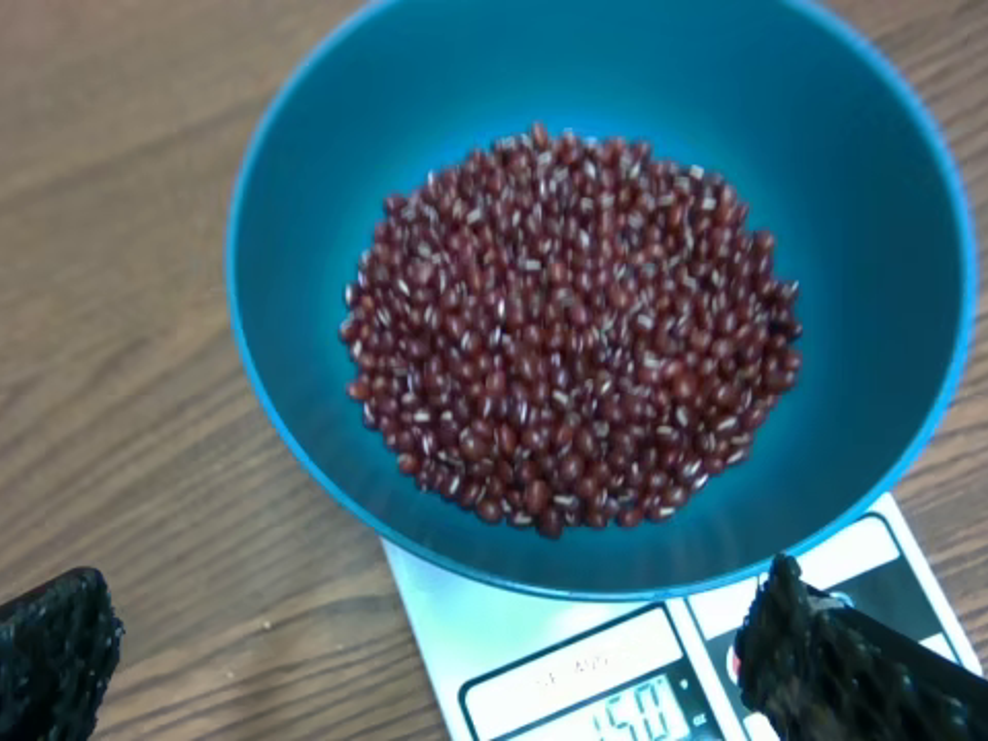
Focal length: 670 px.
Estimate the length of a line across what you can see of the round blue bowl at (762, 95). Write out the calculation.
Physical size ≈ 16.0 cm
Edges: (229, 299), (972, 299)
Apparent size = 972 - 229 = 743 px
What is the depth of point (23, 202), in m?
0.292
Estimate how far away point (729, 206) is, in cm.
20.6
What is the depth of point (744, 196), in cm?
20.7
